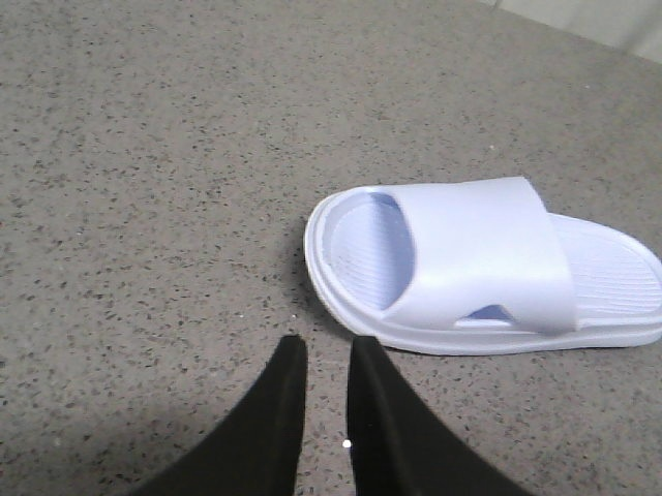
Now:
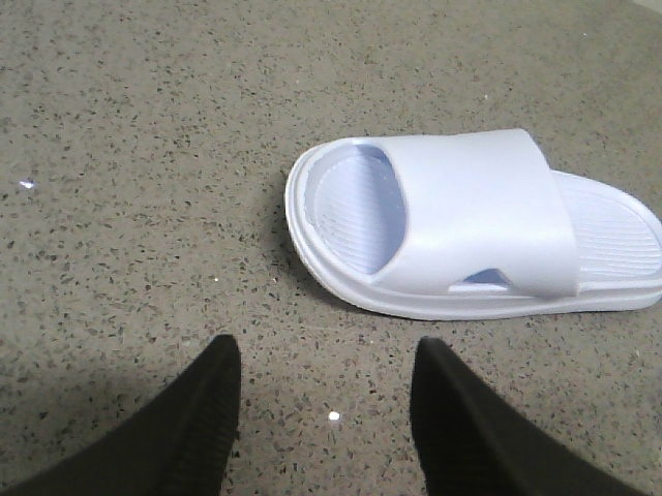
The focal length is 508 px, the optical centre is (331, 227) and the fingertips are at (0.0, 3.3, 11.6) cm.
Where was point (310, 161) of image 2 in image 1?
[327, 208]
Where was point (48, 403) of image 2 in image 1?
[91, 427]
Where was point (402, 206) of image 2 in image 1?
[411, 247]
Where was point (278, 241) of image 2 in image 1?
[298, 281]
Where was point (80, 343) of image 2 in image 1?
[120, 373]
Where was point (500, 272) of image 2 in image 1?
[502, 308]
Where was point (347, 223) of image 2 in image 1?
[361, 264]
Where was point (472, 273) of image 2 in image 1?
[476, 309]
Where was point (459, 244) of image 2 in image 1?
[464, 281]
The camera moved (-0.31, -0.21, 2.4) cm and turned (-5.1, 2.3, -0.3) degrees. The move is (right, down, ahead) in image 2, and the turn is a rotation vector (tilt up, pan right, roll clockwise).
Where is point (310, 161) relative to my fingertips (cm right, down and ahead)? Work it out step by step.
Same point in image 1: (327, 208)
Lens distortion: small
Without the rotation = (327, 208) rotated by (5.1, -2.3, 0.3) degrees = (307, 162)
Shift in x = 307 - 310 = -3 px, too small to triangulate
Depth by eye ~ 23.1 cm
Right of the camera = (x - centre x) * depth / focal length = (310 - 331) * 23.1 / 508 = -1.0 cm
Down from the camera = (y - centre y) * depth / focal length = (161 - 227) * 23.1 / 508 = -3.0 cm
From the fingertips = (right, down, depth) - fingertips = (-1.0, -3.0, 23.1) - (0.0, 3.3, 11.6) = (-1.0, -6.3, 11.5) cm
Would the fingertips close on that exact spot? no
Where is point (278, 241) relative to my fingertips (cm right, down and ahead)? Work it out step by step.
Same point in image 1: (298, 281)
Lens distortion: small
Without the rotation = (298, 281) rotated by (5.1, -2.3, 0.3) degrees = (278, 235)
Shift in y = 235 - 241 = -6 px, too small to triangulate
Depth by eye ~ 24.1 cm
Right of the camera = (x - centre x) * depth / focal length = (278 - 331) * 24.1 / 508 = -2.5 cm
Down from the camera = (y - centre y) * depth / focal length = (241 - 227) * 24.1 / 508 = 0.7 cm
From the fingertips = (right, down, depth) - fingertips = (-2.5, 0.7, 24.1) - (0.0, 3.3, 11.6) = (-2.5, -2.6, 12.5) cm
Would the fingertips close on that exact spot? no
